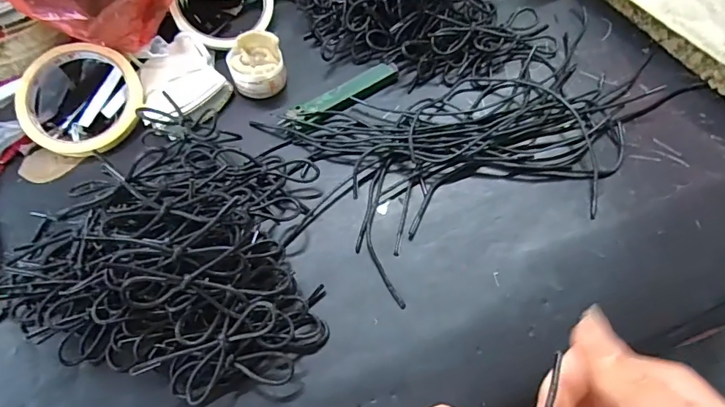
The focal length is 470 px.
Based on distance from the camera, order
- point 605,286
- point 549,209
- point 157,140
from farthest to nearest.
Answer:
point 157,140
point 549,209
point 605,286

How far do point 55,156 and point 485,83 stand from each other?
0.354m

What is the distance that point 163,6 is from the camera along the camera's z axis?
1.294 feet

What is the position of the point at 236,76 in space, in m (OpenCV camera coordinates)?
(-0.103, -0.104, 0.385)

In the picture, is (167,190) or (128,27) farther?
(128,27)

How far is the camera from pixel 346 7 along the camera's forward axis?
16.32 inches

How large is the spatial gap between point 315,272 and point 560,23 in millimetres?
320

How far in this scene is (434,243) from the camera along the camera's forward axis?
0.327 metres

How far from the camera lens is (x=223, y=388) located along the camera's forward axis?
281 millimetres

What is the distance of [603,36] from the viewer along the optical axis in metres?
0.419

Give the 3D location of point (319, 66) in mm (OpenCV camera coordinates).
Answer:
(-39, -123, 423)

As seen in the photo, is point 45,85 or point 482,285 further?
point 45,85

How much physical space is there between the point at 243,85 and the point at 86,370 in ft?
0.764

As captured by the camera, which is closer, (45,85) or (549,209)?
(549,209)

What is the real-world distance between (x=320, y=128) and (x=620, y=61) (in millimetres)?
262

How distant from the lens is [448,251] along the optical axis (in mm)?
323

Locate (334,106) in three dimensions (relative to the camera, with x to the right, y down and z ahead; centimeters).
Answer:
(-2.3, -7.9, 38.3)

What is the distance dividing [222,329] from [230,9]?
0.320 meters

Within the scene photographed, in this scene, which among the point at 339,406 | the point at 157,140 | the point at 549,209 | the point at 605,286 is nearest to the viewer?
the point at 339,406

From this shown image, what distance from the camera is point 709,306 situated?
29.9 centimetres

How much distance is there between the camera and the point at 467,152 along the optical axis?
0.346 m

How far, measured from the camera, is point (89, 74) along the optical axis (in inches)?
15.62

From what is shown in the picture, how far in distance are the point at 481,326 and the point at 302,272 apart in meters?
0.120
